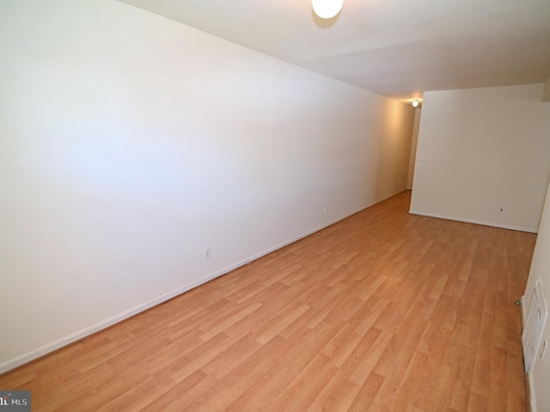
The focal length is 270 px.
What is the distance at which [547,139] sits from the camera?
14.7 ft

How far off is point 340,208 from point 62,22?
15.2ft

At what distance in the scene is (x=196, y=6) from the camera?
2.01m

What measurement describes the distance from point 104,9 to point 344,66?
2719 mm

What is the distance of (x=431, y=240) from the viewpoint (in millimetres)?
4399

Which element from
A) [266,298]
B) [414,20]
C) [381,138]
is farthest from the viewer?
[381,138]

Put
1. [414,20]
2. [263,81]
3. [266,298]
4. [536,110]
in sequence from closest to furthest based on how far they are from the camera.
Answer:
[414,20], [266,298], [263,81], [536,110]

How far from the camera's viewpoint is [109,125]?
203 cm

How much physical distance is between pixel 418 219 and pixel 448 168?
117cm

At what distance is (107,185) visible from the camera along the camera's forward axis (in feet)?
6.84

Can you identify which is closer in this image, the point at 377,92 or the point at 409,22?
the point at 409,22

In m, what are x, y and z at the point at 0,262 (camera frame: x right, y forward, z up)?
(-1.74, 1.69, -0.36)

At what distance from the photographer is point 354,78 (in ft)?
14.1

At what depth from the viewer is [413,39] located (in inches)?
97.8

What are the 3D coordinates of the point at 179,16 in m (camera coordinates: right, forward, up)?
(-0.78, 2.20, 1.55)

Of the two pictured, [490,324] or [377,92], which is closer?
[490,324]

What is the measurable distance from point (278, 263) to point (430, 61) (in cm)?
308

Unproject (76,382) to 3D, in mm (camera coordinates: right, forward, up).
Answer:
(-1286, 1727, -1144)

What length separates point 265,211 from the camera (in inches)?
141

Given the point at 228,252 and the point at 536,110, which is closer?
the point at 228,252

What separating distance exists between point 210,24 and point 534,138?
18.0 ft

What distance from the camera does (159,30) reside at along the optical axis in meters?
2.20

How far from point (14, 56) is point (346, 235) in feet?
14.1
